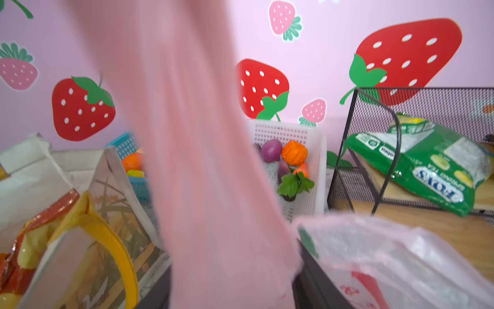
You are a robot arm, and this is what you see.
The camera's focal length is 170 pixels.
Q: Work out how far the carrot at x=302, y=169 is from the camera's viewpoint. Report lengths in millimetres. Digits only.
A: 421
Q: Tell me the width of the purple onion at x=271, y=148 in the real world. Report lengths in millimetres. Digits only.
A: 62
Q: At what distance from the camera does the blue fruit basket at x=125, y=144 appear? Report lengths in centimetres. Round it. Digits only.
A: 52
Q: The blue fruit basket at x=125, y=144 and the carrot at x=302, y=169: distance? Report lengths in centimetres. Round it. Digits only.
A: 52
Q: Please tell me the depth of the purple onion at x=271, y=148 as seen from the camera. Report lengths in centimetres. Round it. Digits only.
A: 50
